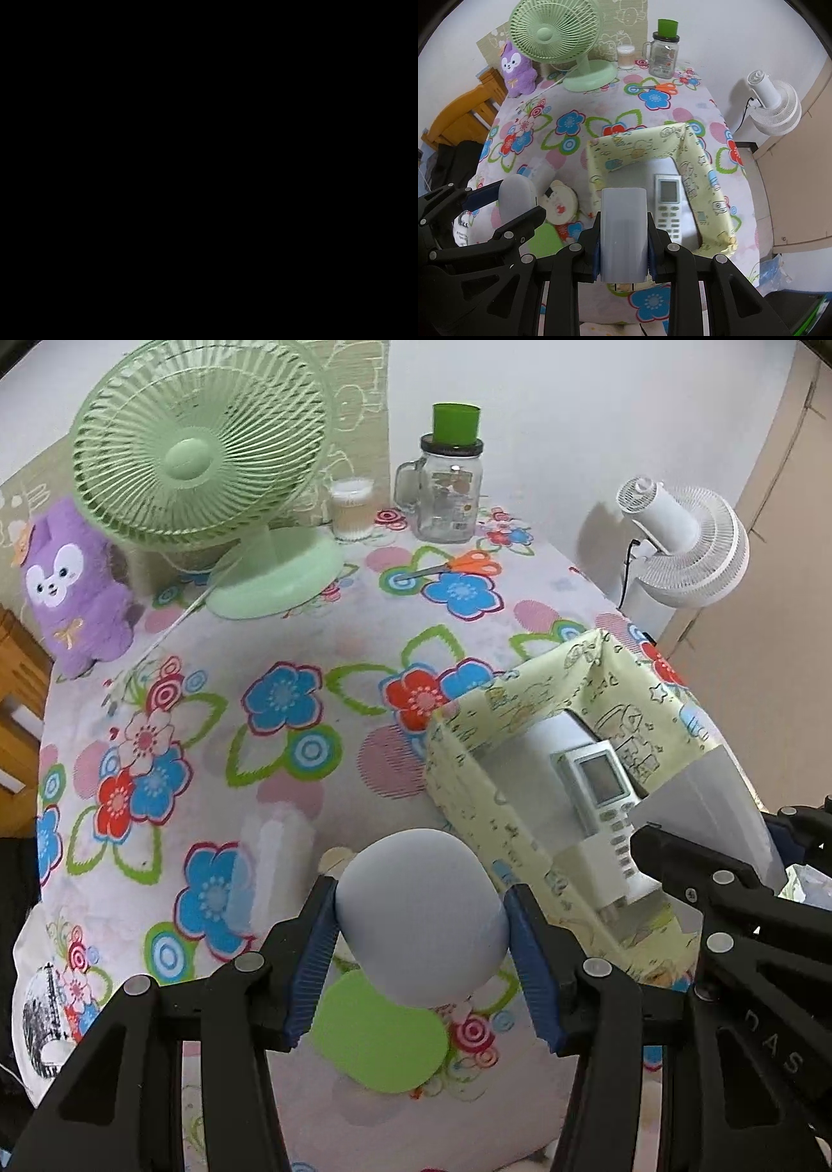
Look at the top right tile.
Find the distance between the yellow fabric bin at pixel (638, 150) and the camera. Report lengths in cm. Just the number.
24.2
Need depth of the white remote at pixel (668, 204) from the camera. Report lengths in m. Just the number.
0.239
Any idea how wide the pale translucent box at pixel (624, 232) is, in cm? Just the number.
2.6
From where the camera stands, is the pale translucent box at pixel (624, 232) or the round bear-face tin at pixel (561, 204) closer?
pale translucent box
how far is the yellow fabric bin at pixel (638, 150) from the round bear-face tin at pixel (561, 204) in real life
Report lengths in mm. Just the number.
161
